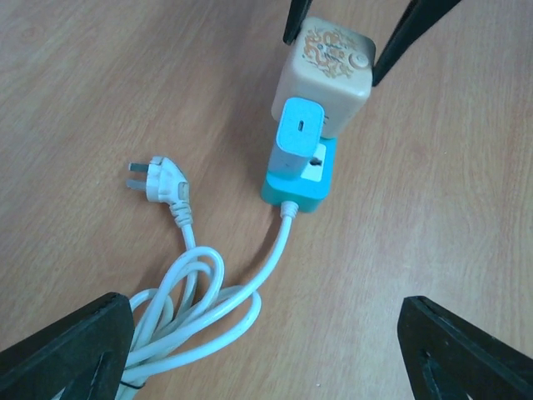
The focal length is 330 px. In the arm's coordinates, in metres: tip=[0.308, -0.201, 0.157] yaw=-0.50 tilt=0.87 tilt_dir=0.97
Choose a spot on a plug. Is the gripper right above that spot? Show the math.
Plug: at (326, 71)
Spot straight below the gripper: (244, 326)
Offset right in the picture ≈ 0.044 m
Offset up in the picture ≈ 0.152 m
Picture right, in the arm's axes = (cos(yaw), sin(yaw)) = (cos(-0.50), sin(-0.50)) = (0.878, -0.479)
Picture up, in the arm's axes = (-sin(yaw), cos(yaw)) = (0.479, 0.878)
Move = offset right × picture right + offset up × picture up = 0.044 × (0.878, -0.479) + 0.152 × (0.479, 0.878) = (0.111, 0.112) m
Goal = tip + move = (0.308, -0.201) + (0.111, 0.112) = (0.419, -0.089) m
Distance to move = √(0.111² + 0.112²) = 0.158 m
Lined up (within 0.02 m)? 0.158 ≥ 0.02, so no
